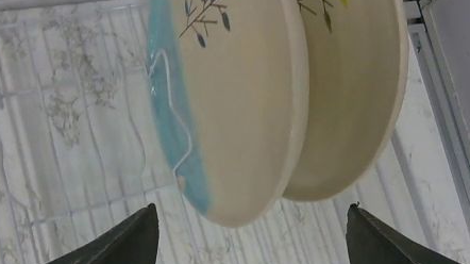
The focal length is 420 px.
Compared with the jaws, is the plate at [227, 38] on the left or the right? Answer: left
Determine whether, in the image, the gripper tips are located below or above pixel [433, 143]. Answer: below
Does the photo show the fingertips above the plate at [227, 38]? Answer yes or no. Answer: no
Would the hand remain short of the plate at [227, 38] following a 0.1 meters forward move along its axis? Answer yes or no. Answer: yes
